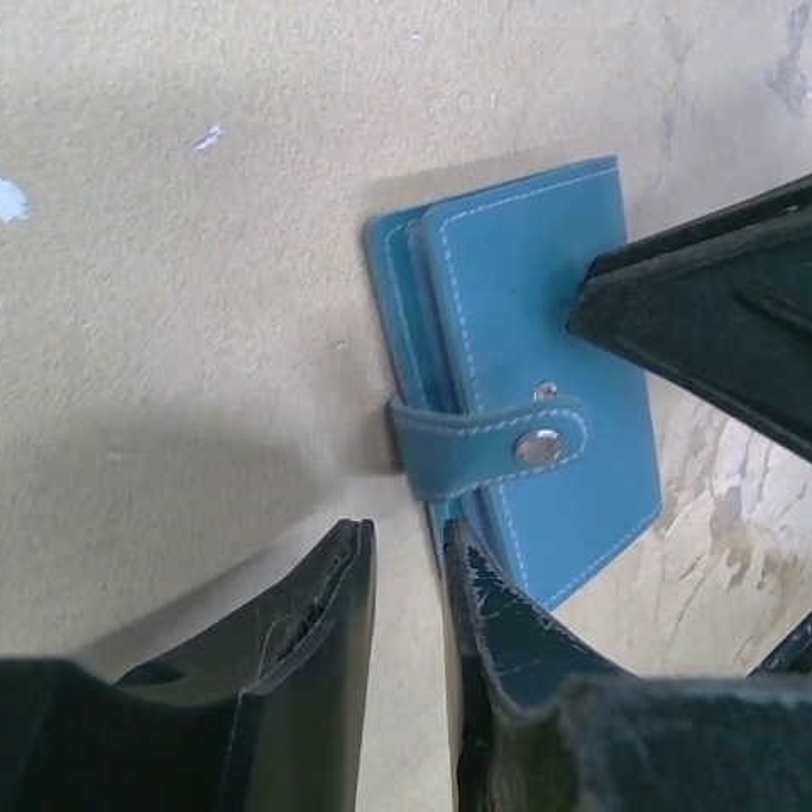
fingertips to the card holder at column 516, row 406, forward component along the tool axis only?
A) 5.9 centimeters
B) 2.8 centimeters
B
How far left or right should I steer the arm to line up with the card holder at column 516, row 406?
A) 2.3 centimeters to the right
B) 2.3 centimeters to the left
A
